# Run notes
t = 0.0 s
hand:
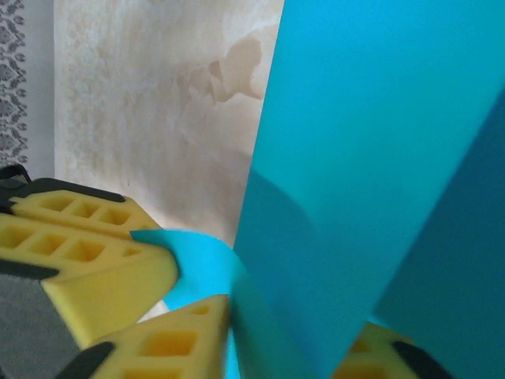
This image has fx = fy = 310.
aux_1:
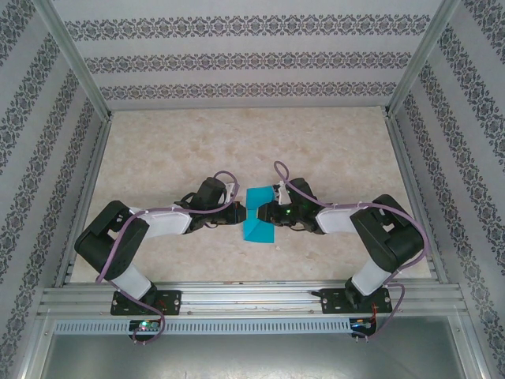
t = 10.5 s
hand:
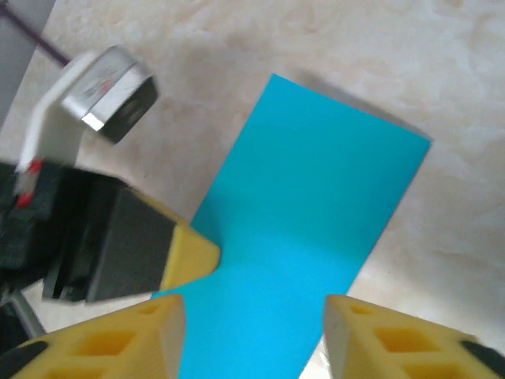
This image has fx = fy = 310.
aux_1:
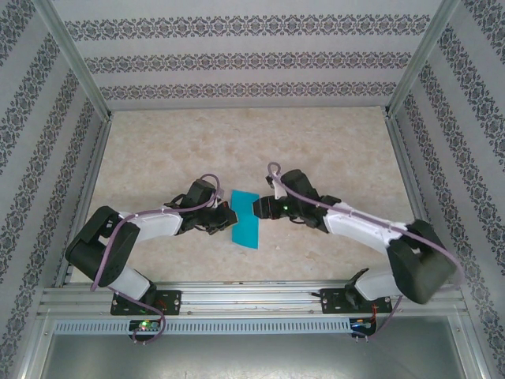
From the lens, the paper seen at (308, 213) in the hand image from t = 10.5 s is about 180 mm away.
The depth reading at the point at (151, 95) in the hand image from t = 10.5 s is 172 mm.
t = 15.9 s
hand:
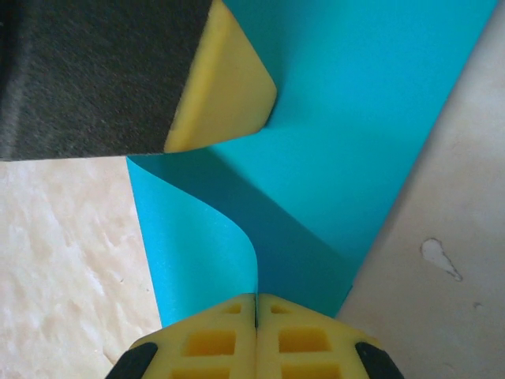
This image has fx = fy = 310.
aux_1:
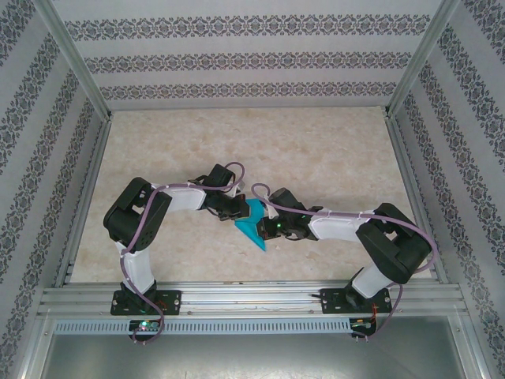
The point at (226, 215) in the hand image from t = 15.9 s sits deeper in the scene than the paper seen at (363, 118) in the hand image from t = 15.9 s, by 22 mm.
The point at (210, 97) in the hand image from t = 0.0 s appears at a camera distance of 159 mm.
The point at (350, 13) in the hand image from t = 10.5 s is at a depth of 209 mm.
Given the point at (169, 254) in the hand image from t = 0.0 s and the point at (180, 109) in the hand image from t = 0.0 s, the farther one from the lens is the point at (180, 109) in the hand image from t = 0.0 s.
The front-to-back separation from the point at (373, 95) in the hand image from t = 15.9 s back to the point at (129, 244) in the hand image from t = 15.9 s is 51 mm.
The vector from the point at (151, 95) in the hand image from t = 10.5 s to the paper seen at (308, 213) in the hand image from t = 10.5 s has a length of 110 mm.
